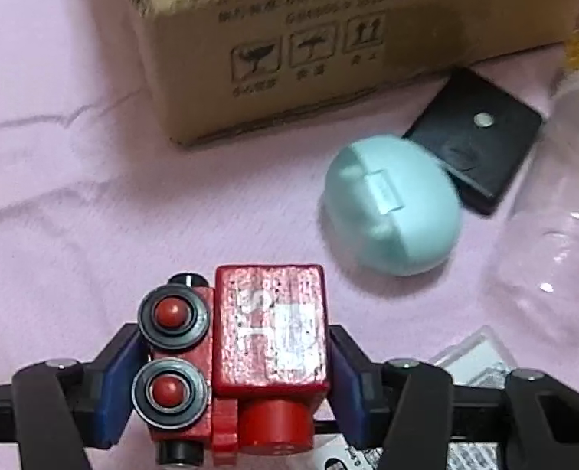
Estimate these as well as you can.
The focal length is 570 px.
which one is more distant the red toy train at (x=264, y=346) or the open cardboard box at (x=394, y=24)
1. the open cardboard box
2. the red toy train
1. the open cardboard box
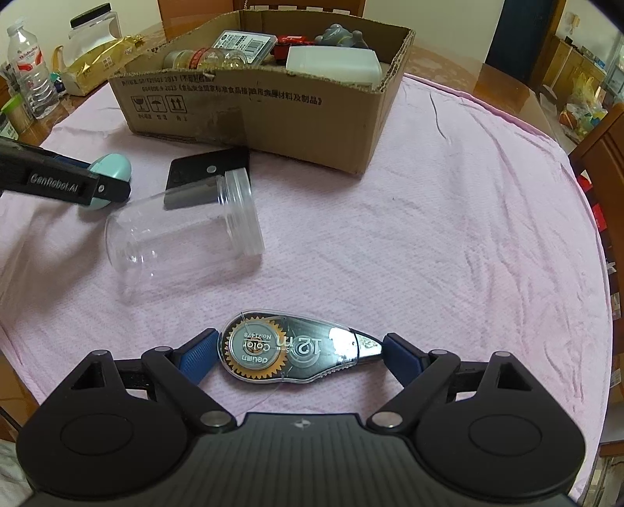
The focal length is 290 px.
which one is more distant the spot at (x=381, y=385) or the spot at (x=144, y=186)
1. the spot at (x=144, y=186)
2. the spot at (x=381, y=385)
1. the spot at (x=144, y=186)
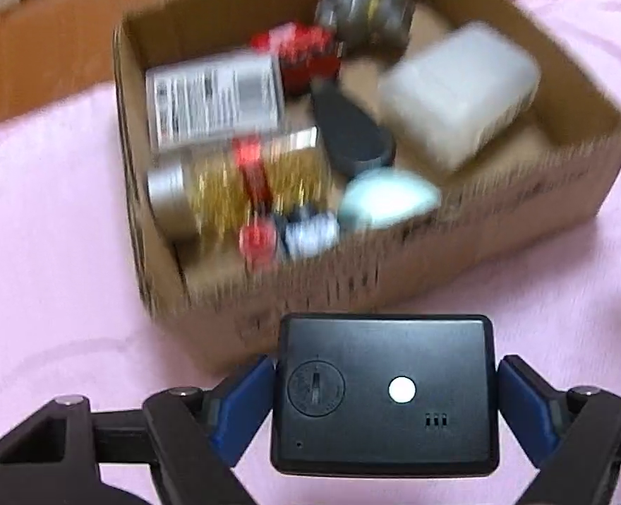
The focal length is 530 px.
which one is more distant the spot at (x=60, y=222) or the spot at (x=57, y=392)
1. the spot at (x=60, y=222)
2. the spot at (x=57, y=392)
1. the spot at (x=60, y=222)
